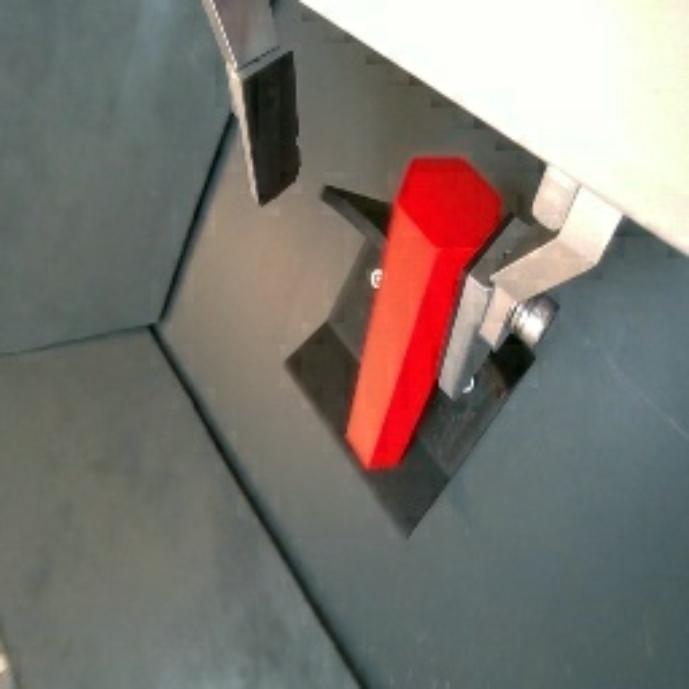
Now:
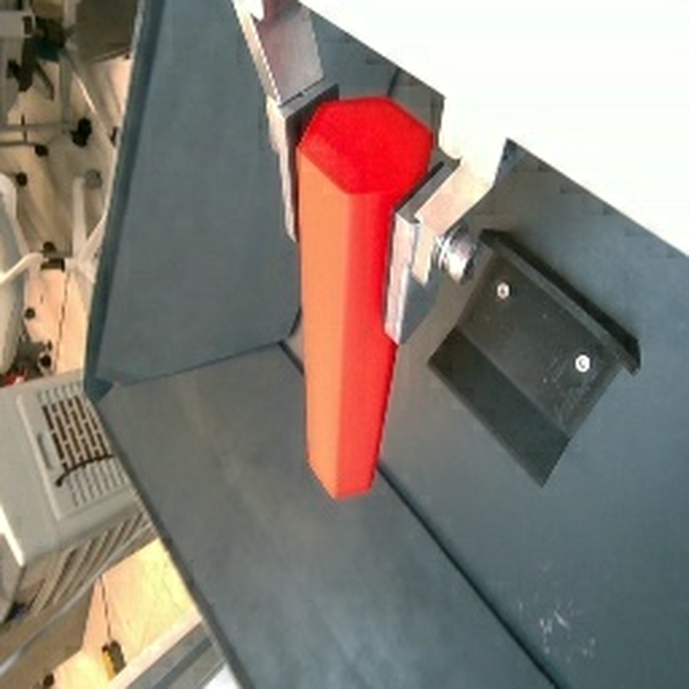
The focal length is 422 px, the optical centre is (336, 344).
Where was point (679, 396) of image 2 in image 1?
[580, 435]
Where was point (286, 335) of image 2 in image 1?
[157, 318]
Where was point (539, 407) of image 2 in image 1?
[416, 433]
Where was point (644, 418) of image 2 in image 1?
[539, 460]
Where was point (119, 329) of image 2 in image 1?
out of view
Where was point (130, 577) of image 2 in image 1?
hidden
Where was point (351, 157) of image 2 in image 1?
moved
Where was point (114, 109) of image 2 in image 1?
hidden
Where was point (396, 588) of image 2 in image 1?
[245, 643]
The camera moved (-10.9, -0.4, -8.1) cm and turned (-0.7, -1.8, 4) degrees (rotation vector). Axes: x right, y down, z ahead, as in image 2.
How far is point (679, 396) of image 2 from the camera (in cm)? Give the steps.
Match in image 1: (580, 435)
Lens distortion: small, but non-square pixels can throw off triangulation
Depth by eye ~ 30.7 cm
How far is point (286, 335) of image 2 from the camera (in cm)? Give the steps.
Match in image 1: (157, 318)
Lens distortion: small
With the camera's turn undone = (157, 318) rotated by (0.7, 1.8, -4) degrees = (171, 325)
Disparity in x = 171 - 286 = -115 px
Pixels from centre = 171 - 336 = -165 px
Depth = (focal length * move right - pixels from centre * move ahead) / disparity = (422 * (-10.9) - (-165) * (-8.1)) / (-115) = (-4599.8 - 1336.5) / (-115) = -5936.3 / (-115) = 51.6 cm
